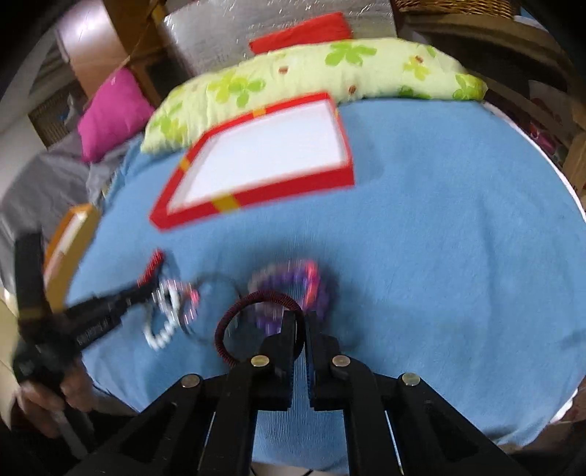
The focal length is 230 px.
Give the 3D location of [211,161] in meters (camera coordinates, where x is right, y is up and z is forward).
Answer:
(-0.147, 0.167, 0.344)

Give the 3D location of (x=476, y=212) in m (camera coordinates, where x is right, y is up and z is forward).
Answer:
(0.167, 0.042, 0.158)

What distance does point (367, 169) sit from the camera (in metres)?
0.225

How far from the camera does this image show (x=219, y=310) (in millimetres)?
183

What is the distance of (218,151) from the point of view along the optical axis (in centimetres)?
35.7

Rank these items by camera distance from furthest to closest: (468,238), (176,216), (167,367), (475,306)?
(176,216) → (167,367) → (468,238) → (475,306)

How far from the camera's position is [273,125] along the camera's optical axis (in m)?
0.346

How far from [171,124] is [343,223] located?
1.597ft

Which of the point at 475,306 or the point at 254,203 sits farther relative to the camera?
the point at 254,203

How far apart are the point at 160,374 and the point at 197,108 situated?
510 mm

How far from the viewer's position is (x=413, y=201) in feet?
0.607

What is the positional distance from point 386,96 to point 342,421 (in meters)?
0.489

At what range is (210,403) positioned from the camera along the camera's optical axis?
0.207 ft

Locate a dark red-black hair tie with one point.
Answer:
(252,322)

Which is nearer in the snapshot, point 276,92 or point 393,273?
point 393,273

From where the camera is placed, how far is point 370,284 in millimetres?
157

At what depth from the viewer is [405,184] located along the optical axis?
200 mm

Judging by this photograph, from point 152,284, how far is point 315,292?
0.574 feet
